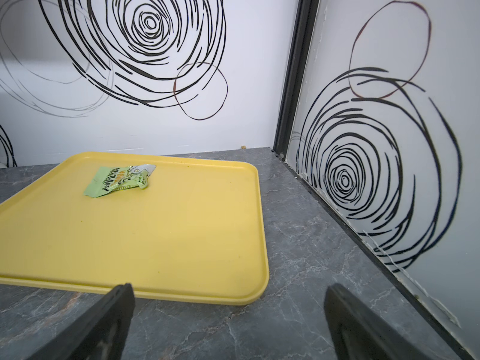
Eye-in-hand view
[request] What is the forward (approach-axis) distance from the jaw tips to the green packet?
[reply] 26.1 cm
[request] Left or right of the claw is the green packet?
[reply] Left
